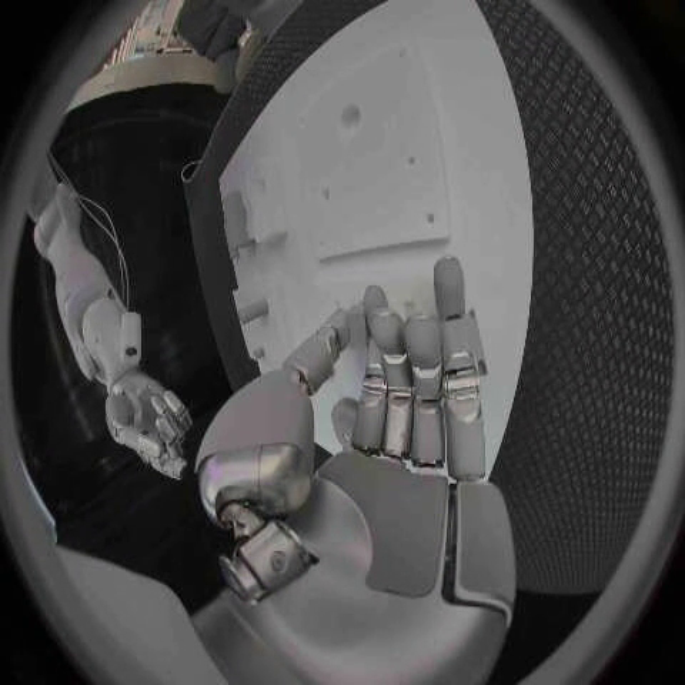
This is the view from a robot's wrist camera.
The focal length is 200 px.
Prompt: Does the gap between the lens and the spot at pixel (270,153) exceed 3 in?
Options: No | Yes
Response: Yes

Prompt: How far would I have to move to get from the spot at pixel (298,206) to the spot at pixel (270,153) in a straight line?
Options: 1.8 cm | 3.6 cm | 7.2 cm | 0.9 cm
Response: 7.2 cm

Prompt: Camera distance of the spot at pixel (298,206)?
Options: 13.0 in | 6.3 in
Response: 6.3 in

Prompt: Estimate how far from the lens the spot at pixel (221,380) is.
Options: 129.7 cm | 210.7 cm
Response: 129.7 cm

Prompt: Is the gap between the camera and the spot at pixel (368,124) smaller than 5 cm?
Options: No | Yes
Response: No

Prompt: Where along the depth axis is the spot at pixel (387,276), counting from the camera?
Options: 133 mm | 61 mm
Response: 133 mm

